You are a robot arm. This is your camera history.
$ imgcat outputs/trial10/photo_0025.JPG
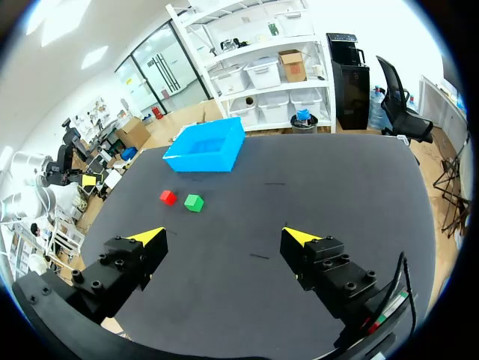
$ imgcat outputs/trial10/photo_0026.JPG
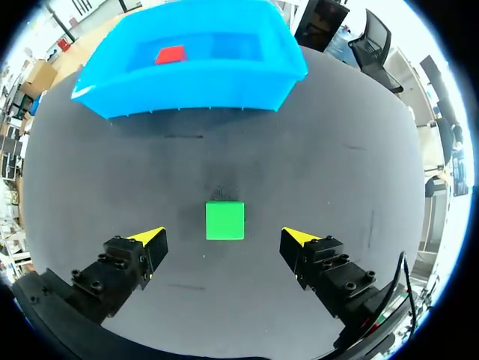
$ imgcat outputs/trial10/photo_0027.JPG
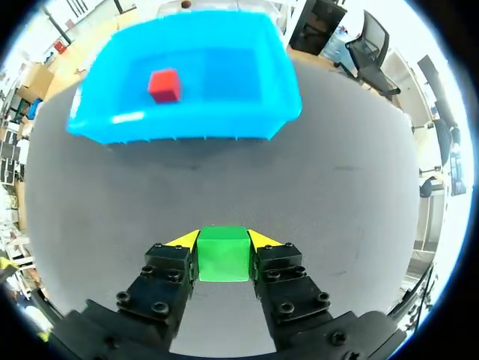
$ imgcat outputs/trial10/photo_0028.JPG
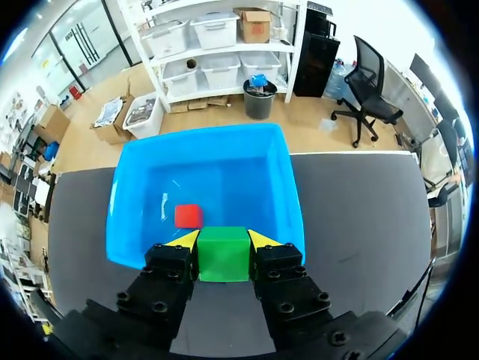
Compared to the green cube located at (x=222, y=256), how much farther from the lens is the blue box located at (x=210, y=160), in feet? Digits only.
0.5
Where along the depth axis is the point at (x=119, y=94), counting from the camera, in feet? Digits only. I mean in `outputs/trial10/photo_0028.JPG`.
5.3
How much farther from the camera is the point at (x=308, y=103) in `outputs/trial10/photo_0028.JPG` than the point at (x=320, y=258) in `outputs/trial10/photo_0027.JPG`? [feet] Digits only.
3.7
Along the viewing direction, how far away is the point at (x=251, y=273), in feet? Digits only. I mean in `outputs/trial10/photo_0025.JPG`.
0.8
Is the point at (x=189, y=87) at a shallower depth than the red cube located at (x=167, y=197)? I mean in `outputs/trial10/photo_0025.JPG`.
no
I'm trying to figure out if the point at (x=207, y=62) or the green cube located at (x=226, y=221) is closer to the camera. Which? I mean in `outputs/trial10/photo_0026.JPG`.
point at (x=207, y=62)
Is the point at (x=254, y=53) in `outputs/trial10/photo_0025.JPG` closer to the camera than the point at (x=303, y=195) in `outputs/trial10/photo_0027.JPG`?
no
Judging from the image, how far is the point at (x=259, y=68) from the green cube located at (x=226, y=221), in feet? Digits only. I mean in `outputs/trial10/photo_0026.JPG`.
0.4
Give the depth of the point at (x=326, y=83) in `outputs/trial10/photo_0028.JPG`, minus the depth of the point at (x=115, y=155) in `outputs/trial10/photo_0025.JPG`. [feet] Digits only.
-8.0
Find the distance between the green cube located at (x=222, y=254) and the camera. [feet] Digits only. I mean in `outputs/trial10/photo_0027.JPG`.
0.3
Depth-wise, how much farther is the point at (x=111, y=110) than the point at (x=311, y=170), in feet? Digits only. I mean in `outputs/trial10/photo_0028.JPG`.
2.9
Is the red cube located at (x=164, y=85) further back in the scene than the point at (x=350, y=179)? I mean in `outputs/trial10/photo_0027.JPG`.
no
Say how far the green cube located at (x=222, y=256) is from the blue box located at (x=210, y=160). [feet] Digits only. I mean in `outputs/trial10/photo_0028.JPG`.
0.6
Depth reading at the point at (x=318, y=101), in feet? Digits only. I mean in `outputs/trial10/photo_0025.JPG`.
3.8
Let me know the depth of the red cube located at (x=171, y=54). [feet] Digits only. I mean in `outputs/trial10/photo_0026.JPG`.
0.4
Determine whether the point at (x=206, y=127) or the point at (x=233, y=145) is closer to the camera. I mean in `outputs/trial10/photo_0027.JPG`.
point at (x=206, y=127)
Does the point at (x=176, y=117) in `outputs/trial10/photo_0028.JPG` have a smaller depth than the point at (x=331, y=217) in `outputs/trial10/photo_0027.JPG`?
no
